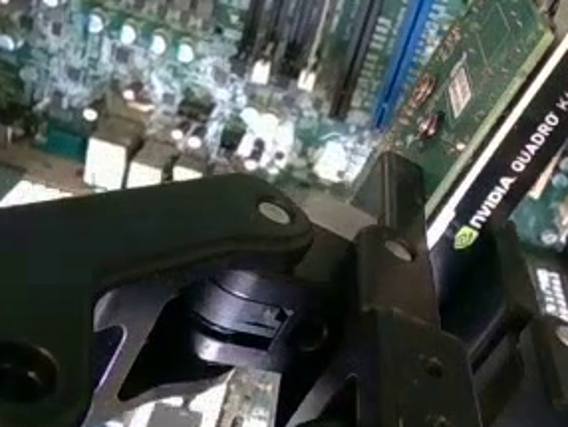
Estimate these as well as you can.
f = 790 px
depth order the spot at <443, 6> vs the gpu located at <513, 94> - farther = The spot at <443, 6>
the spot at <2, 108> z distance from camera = 40.7 cm
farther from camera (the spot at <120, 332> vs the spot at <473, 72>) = The spot at <473, 72>
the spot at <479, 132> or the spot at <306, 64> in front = The spot at <479, 132>
